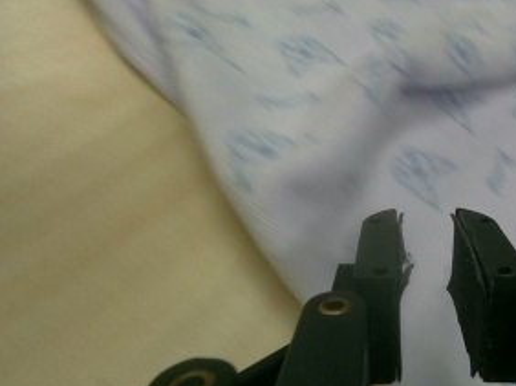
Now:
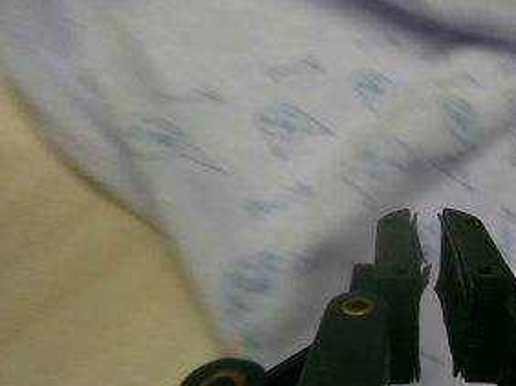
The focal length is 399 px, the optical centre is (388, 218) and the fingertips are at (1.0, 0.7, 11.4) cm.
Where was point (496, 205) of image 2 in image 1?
[492, 147]
